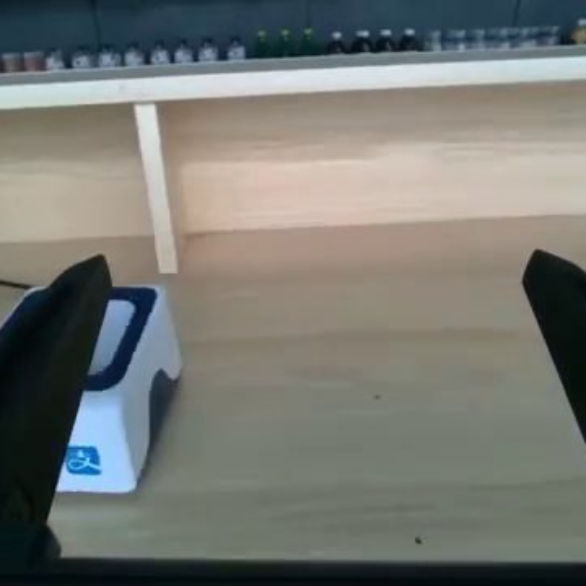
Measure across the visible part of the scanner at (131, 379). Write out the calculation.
True size ≈ 12.3 cm
Edges: (99, 492), (159, 286)
Apparent size = √((159 - 99)² + (492 - 286)²) = 215 px
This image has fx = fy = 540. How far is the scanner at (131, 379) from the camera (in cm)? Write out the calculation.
Depth = focal length · true size / apparent size = 540 · 12.3 / 215 = 30.9 cm
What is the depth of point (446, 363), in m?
0.370
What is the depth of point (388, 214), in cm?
59.9
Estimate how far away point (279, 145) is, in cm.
55.9
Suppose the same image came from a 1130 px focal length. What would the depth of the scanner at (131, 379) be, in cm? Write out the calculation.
Depth = focal length · true size / apparent size = 1130 · 12.3 / 215 = 64.6 cm
